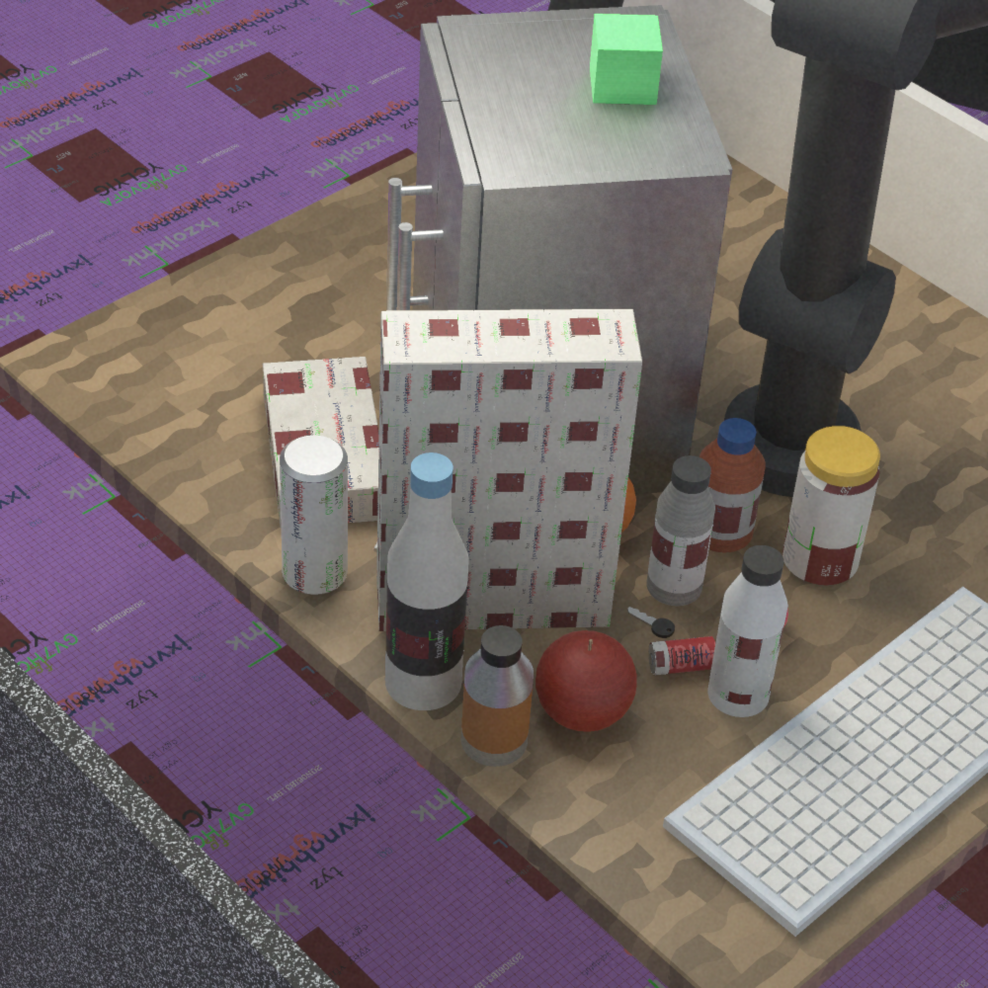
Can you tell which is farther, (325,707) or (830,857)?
(325,707)

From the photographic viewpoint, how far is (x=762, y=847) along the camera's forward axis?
1.640 meters

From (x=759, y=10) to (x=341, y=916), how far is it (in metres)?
1.007

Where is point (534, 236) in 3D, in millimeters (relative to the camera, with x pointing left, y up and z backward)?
(-30, 195, -1708)

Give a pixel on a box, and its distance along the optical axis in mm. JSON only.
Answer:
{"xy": [515, 452], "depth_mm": 1668}

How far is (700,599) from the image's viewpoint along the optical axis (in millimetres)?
1838

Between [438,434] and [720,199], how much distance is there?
11.27 inches

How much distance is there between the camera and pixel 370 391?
1941 mm

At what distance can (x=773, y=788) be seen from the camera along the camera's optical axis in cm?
167.9

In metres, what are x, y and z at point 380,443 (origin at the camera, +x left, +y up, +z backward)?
(0.085, 0.038, -1.689)

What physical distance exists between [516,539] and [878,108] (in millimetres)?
423

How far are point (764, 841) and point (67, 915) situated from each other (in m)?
0.502

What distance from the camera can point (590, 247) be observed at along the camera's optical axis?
67.89 inches

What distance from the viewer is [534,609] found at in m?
1.789

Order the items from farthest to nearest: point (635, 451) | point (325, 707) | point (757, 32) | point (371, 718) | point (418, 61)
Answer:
point (418, 61) > point (325, 707) > point (757, 32) > point (635, 451) > point (371, 718)

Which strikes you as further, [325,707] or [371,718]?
[325,707]

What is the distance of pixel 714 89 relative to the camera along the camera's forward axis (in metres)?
2.255

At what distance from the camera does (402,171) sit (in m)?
2.238
